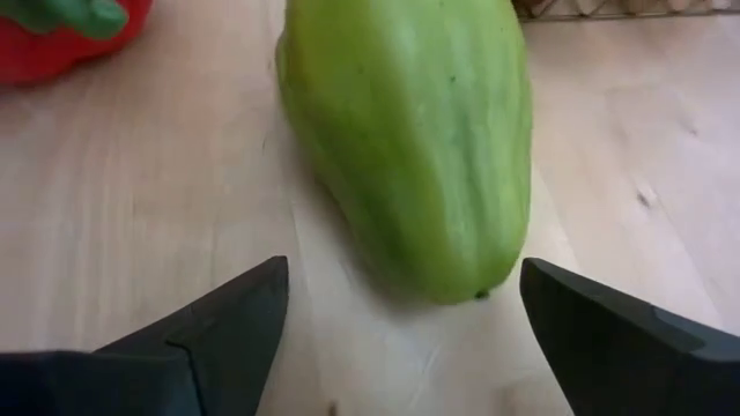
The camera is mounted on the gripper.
(1) Which way should I push the green fruit located at [405, 80] to get it farther from the glossy red bell pepper located at [58, 32]: left or right, from the camera's view?
Solution: Right.
(2) If this photo were placed immediately to the left of another photo, would the glossy red bell pepper located at [58, 32] be closer to the join than to this photo's outer edge?
Solution: No.
